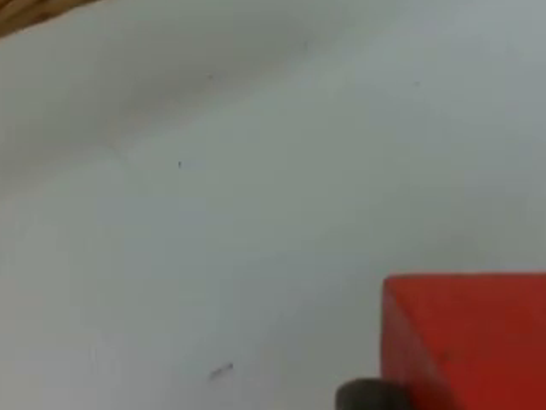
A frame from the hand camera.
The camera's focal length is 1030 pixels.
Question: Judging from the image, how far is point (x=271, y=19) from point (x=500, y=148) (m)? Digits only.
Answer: 0.130

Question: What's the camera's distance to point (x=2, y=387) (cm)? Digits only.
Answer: 42.3

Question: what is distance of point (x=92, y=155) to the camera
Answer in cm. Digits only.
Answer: 46.6

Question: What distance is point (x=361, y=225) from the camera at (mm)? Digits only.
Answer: 485

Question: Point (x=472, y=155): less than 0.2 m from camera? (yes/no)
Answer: no

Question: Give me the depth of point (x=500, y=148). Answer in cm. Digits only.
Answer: 51.7

